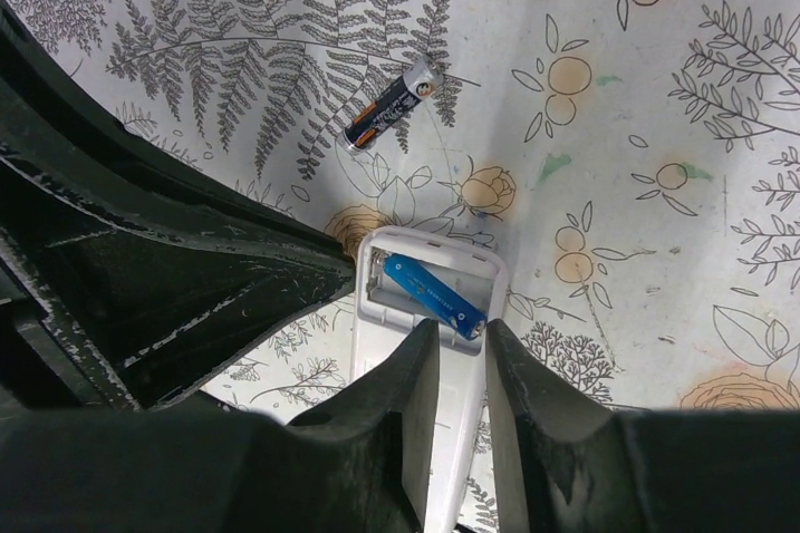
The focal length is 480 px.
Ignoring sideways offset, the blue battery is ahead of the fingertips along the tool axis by 0.022 metres.
